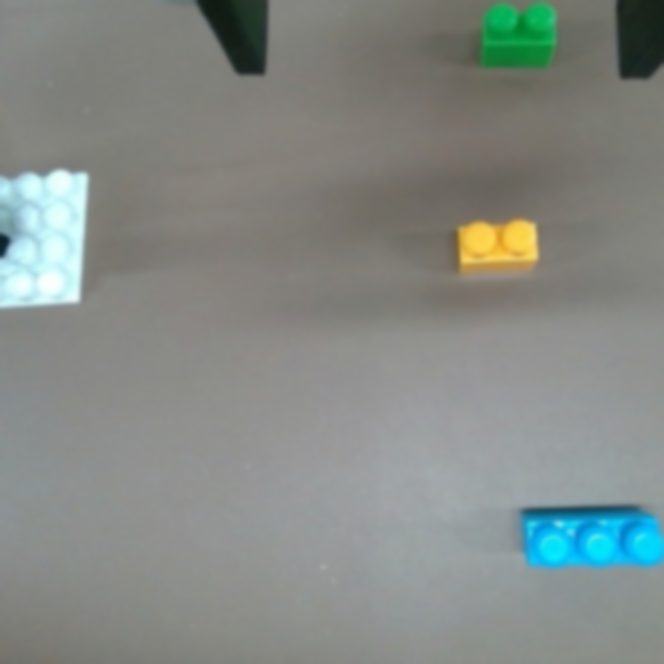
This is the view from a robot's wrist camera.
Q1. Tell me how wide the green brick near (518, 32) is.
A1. 6.4 cm

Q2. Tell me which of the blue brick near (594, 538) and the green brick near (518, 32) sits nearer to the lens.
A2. The blue brick

